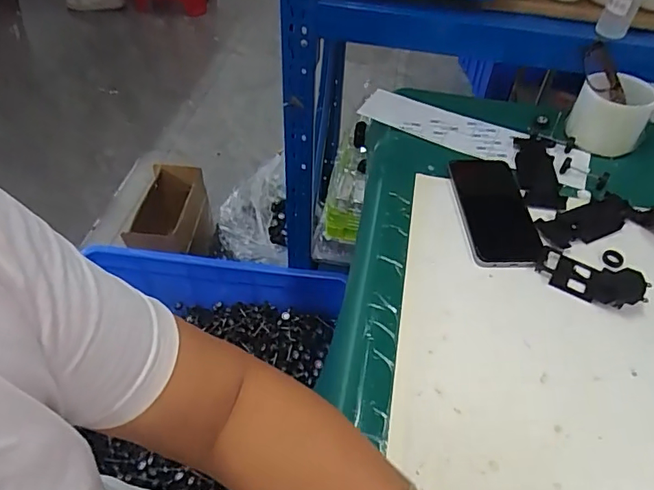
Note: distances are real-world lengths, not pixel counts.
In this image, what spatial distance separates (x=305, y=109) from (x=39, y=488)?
0.649 m

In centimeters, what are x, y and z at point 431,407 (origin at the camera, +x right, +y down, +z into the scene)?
(8.4, 12.9, 39.3)

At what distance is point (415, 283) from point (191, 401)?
9.57 inches

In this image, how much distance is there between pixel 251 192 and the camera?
1.346m

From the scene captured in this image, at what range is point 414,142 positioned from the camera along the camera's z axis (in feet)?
2.076

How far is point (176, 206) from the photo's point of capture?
4.900 feet

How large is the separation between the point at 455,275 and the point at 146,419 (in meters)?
0.309

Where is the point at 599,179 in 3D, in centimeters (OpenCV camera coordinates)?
(32.5, -7.8, 58.0)

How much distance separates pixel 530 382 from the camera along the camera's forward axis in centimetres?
40.9

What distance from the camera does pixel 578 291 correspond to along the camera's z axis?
1.560 feet

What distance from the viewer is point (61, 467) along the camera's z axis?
227mm

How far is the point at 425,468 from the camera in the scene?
0.364 meters

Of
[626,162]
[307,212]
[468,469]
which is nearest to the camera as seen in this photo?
[468,469]

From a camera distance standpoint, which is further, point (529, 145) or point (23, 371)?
point (529, 145)

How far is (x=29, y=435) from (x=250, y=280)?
87.4 centimetres

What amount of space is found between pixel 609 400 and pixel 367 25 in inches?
21.40

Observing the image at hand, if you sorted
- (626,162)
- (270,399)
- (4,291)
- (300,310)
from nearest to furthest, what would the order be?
(4,291) → (270,399) → (626,162) → (300,310)

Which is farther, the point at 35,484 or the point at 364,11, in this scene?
the point at 364,11

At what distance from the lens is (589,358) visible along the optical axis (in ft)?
1.391

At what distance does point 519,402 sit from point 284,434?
7.98 inches

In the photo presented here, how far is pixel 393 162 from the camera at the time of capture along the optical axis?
60.6 cm

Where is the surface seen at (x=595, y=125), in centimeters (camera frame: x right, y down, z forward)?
(33.6, -14.9, 60.8)

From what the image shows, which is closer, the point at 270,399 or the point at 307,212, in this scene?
the point at 270,399
